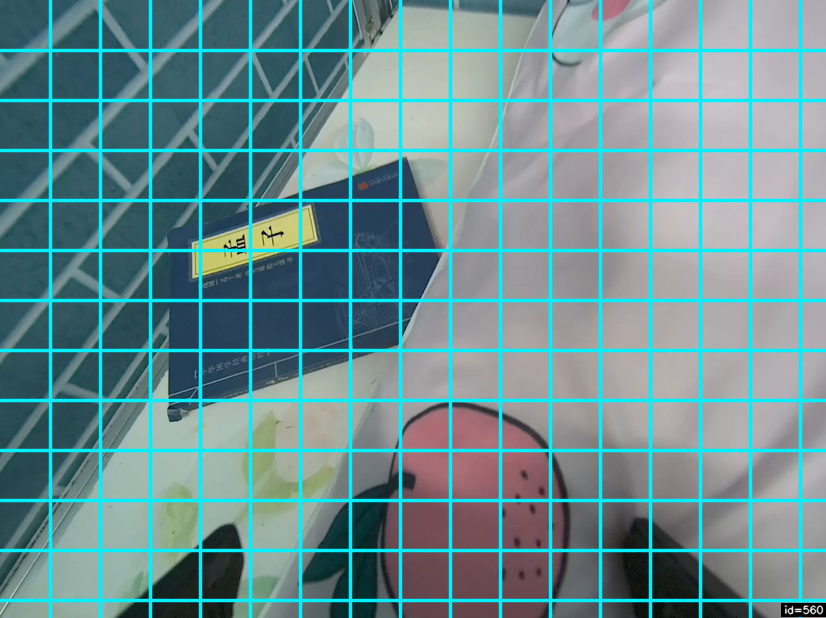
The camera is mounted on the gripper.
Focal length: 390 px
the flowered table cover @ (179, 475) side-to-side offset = left by 15.5 cm
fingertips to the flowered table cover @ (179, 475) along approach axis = 10.0 cm
